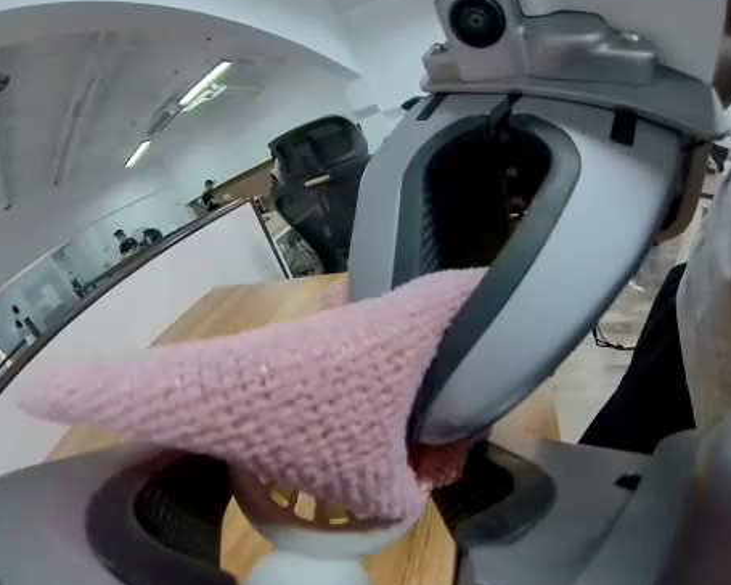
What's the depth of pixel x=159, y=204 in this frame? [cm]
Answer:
About 448.1 cm
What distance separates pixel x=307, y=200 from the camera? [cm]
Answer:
About 86.0 cm
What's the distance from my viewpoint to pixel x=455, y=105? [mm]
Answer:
About 93 mm
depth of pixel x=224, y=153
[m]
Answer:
About 3.992 m
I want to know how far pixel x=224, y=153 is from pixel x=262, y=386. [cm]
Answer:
About 557.4 cm
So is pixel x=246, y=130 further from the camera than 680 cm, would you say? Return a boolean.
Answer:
False
